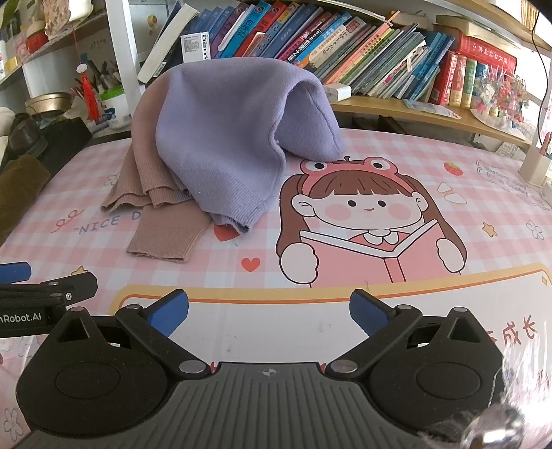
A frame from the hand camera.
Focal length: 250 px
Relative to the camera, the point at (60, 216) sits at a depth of 0.288 metres.
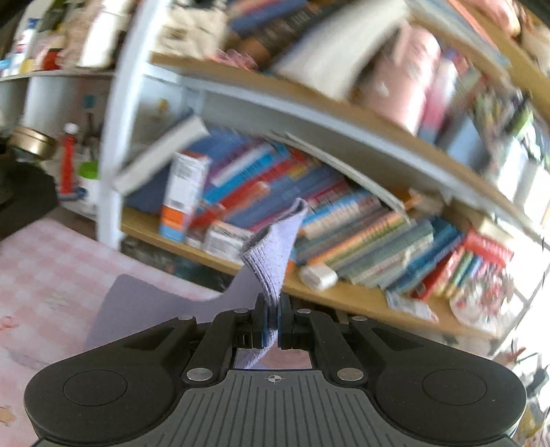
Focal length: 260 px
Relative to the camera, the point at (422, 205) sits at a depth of 0.433 metres.
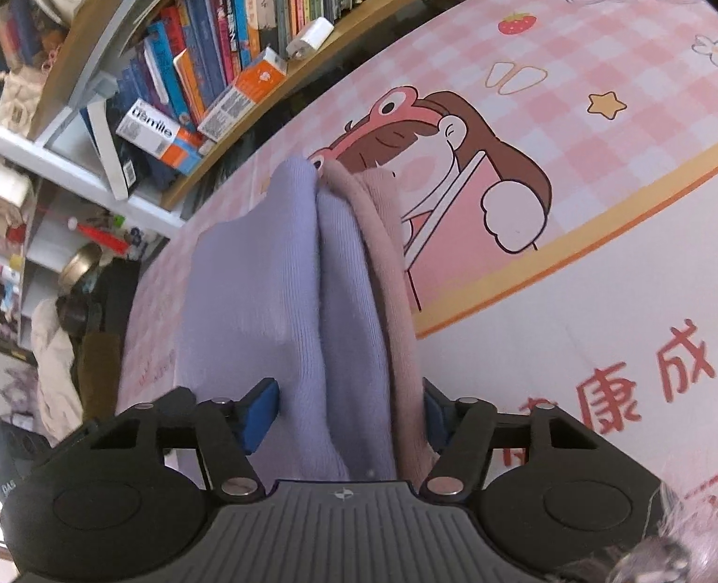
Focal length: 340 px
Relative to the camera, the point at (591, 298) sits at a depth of 0.122 metres.
